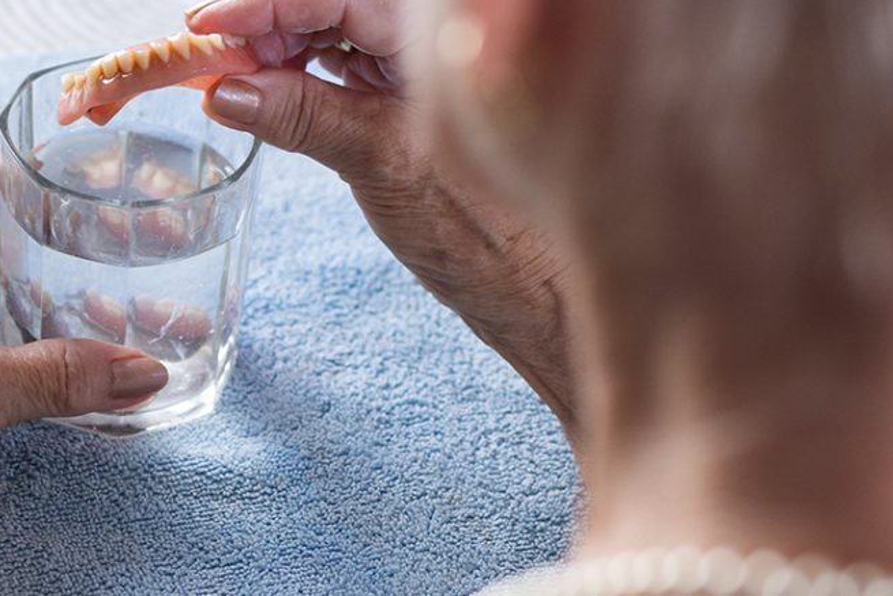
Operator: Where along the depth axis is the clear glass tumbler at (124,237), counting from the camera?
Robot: Roughly 23.0 inches from the viewpoint.
